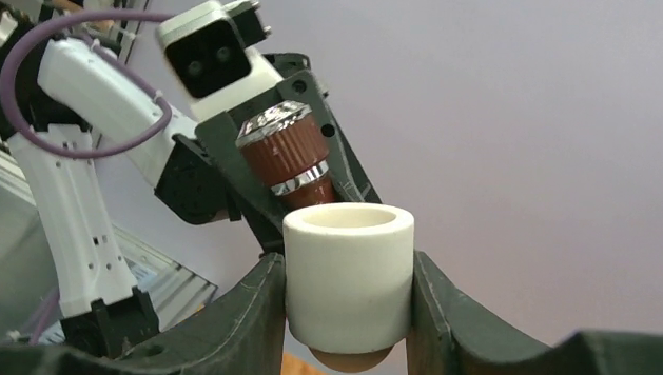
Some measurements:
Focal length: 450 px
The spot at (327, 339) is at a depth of 111 mm.
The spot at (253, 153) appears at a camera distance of 200 mm.
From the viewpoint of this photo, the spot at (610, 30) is 600 mm away.
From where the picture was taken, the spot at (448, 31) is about 639 mm away.
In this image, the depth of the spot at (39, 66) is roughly 432 mm.
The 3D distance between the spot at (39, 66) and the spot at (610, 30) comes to 676 mm.
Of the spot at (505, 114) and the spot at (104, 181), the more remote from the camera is the spot at (104, 181).
